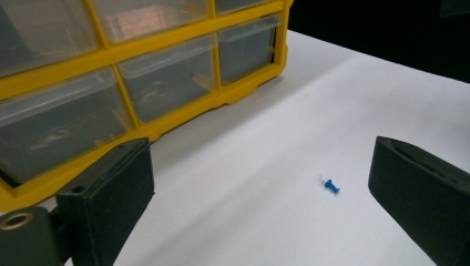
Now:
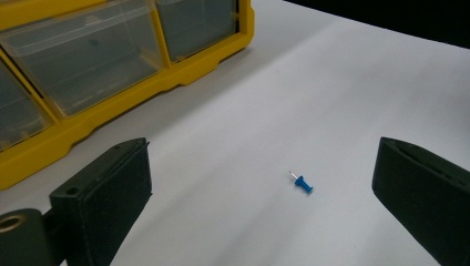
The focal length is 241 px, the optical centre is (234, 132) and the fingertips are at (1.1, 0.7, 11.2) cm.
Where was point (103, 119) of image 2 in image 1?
[168, 127]
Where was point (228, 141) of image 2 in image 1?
[268, 150]
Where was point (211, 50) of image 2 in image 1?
[251, 77]
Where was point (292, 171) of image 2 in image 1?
[322, 175]
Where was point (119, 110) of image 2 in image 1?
[179, 121]
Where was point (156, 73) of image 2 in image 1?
[209, 94]
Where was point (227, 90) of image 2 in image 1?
[265, 110]
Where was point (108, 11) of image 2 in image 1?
[187, 47]
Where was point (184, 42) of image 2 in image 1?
[229, 70]
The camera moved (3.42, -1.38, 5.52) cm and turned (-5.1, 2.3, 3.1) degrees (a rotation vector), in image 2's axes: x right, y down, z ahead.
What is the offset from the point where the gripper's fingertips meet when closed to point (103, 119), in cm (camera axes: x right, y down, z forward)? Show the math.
Same point in image 1: (168, 127)
Lens distortion: small
With the camera's turn undone = (168, 127) rotated by (5.1, -2.3, -3.1) degrees = (156, 109)
Parallax in x = 156 − 103 = 53 px
Pixels from centre = 156 − 234 = -78 px
Depth = (focal length × move right − pixels from centre × move ahead) ÷ parallax = (241 × 3.42 − (-78) × 5.52) ÷ 53 = (824.22 − (-430.56)) ÷ 53 = 1254.78 ÷ 53 = 23.7 cm
Right of the camera = (x − centre x) × depth ÷ focal length = (103 − 234) × 23.7 ÷ 241 = -12.9 cm
Down from the camera = (y − centre y) × depth ÷ focal length = (119 − 132) × 23.7 ÷ 241 = -1.3 cm
From the fingertips = (right, down, depth) − fingertips = (-12.9, -1.3, 23.7) − (1.1, 0.7, 11.2) = (-14.0, -2.0, 12.5) cm
Is that point where the fingertips would close? no
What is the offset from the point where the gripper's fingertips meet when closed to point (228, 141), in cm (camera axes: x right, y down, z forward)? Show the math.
Same point in image 1: (268, 150)
Lens distortion: small
With the camera's turn undone = (268, 150) rotated by (5.1, -2.3, -3.1) degrees = (258, 127)
Parallax in x = 258 − 228 = 30 px
Pixels from centre = 258 − 234 = 24 px
Depth = (focal length × move right − pixels from centre × move ahead) ÷ parallax = (241 × 3.42 − 24 × 5.52) ÷ 30 = (824.22 − 132.48) ÷ 30 = 691.74 ÷ 30 = 23.1 cm
Right of the camera = (x − centre x) × depth ÷ focal length = (228 − 234) × 23.1 ÷ 241 = -0.6 cm
Down from the camera = (y − centre y) × depth ÷ focal length = (141 − 132) × 23.1 ÷ 241 = 0.9 cm
From the fingertips = (right, down, depth) − fingertips = (-0.6, 0.9, 23.1) − (1.1, 0.7, 11.2) = (-1.7, 0.2, 11.9) cm
Is that point where the fingertips would close? no
